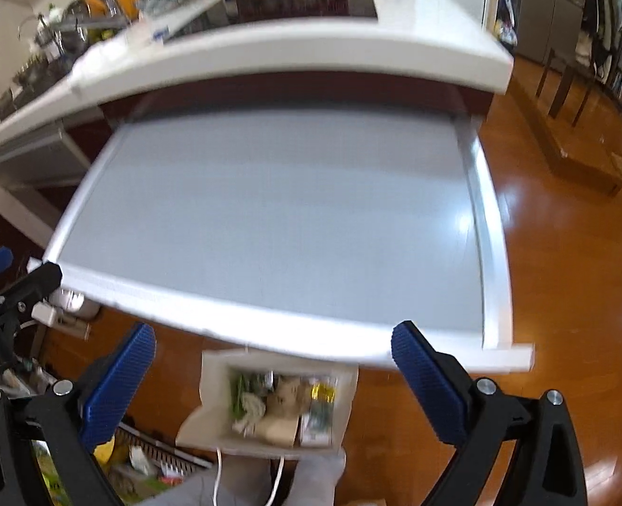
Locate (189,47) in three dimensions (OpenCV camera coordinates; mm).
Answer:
(-142, -255, 269)

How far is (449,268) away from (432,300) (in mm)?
36

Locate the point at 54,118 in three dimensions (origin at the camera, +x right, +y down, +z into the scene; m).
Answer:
(-0.490, -0.265, 0.351)

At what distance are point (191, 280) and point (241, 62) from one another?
0.821ft

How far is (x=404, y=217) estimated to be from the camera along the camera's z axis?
270mm

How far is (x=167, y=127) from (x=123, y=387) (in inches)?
16.48

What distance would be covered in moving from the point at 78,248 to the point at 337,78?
39.2 cm

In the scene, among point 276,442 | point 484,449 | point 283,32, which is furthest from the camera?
point 276,442

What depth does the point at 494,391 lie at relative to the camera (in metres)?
0.068

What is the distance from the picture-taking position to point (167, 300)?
0.249 meters

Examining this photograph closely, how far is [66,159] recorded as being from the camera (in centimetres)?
46.3

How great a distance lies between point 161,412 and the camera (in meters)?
0.823

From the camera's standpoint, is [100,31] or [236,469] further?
[100,31]

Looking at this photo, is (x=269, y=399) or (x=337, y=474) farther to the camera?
(x=337, y=474)

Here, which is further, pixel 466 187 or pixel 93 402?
pixel 466 187

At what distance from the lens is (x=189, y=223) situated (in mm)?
289

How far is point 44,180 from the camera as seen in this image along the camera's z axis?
560 mm

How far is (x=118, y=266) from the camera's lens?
0.272m

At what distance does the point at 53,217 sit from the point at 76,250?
1.105m

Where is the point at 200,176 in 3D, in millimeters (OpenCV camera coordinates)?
(-131, -92, 320)

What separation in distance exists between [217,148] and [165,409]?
3.054 feet

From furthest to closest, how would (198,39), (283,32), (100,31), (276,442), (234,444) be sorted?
1. (100,31)
2. (276,442)
3. (234,444)
4. (198,39)
5. (283,32)

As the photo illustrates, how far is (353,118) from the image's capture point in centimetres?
34.2
